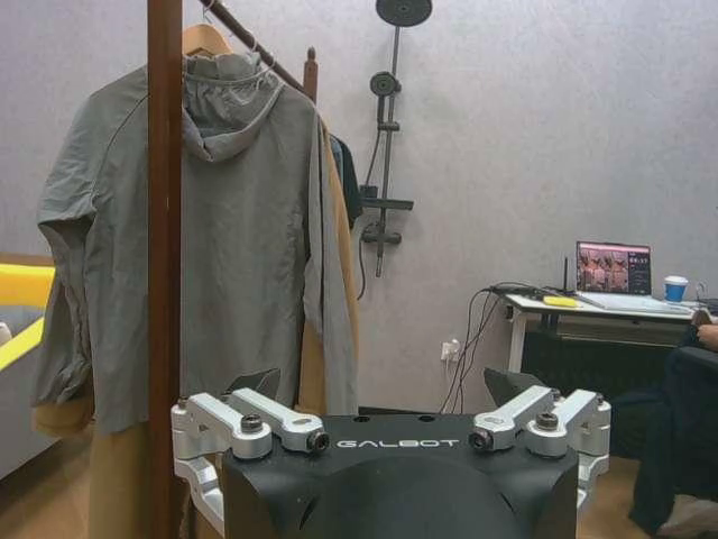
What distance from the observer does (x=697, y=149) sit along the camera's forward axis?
81.44 inches

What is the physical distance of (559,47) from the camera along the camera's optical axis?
2051mm

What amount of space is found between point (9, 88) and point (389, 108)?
1955 millimetres

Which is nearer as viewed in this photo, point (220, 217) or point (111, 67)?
point (220, 217)

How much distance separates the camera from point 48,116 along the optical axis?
225.8cm

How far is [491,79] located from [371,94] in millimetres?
574

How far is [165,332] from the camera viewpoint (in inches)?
28.70

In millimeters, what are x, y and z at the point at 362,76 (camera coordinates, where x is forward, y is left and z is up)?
(2118, -10, 957)

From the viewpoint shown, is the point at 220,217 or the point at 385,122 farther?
the point at 385,122

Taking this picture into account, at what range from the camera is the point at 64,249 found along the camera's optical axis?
2.397 ft

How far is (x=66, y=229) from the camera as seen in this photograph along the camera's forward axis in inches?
28.66

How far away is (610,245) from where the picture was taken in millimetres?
1974

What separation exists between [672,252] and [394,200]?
138.2 centimetres

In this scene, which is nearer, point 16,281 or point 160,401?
point 160,401

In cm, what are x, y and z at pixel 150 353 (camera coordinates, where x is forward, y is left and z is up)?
(73.7, 35.2, -12.9)

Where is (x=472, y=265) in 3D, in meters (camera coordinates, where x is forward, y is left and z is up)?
(2.192, -0.555, 0.051)

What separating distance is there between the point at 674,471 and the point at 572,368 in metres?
0.602

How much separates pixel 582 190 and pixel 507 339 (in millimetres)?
810

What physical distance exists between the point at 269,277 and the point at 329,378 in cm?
20.5

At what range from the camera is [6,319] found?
157.8 cm

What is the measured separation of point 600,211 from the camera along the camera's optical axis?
212.7 cm
